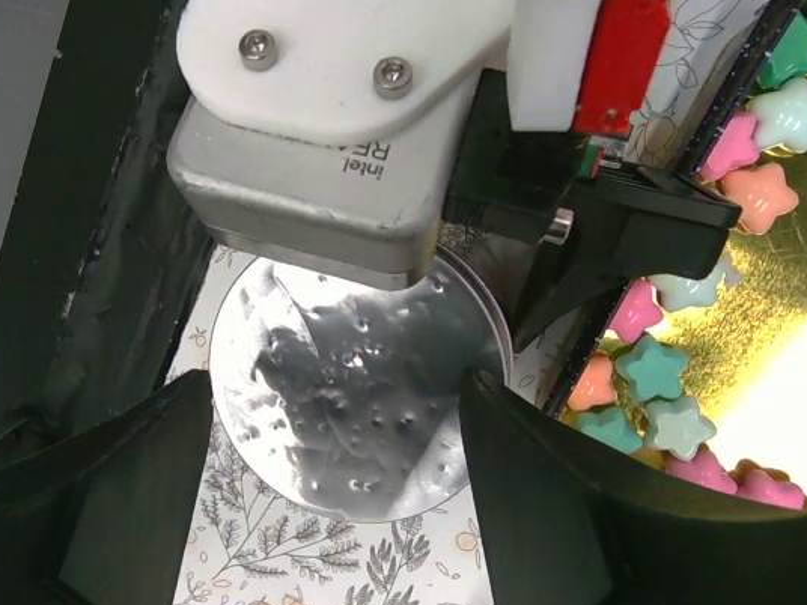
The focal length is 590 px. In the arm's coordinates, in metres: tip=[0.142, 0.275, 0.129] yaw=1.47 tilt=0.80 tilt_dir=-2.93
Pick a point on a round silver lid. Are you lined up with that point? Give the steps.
Round silver lid: pixel (338, 372)
Going straight down, the gripper lands at: (349, 373)
Gap right in the image ≈ -0.004 m
Gap up in the image ≈ 0.000 m
Image right, in the arm's axes = (cos(yaw), sin(yaw)) = (cos(1.47), sin(1.47)) = (0.101, 0.995)
Image up, in the arm's axes = (-sin(yaw), cos(yaw)) = (-0.995, 0.101)
Move = gap right * image right + gap up * image up = -0.004 * (0.101, 0.995) + 0.000 * (-0.995, 0.101) = (0.000, -0.004) m
New position = tip + move = (0.142, 0.275) + (0.000, -0.004) = (0.142, 0.271) m
Length of the move = sqrt(0.000^2 + (-0.004)^2) = 0.004 m
Lined up (within 0.02 m)? 0.004 < 0.02, so yes
